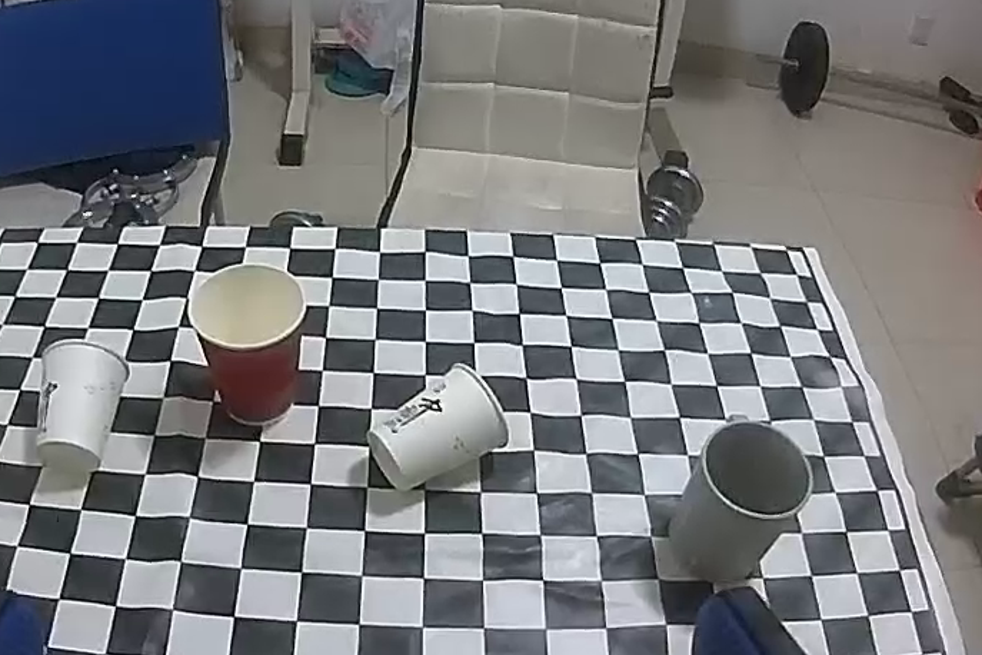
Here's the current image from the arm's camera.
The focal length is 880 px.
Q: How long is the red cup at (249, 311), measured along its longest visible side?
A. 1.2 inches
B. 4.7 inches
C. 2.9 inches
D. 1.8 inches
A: B
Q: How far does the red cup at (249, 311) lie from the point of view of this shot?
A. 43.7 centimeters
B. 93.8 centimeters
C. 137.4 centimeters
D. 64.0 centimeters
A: D
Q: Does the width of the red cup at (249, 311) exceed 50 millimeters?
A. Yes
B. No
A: A
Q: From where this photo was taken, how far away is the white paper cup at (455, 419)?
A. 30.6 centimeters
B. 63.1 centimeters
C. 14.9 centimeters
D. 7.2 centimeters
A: B
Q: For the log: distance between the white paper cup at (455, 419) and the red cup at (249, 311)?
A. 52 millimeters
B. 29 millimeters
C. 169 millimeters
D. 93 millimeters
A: C
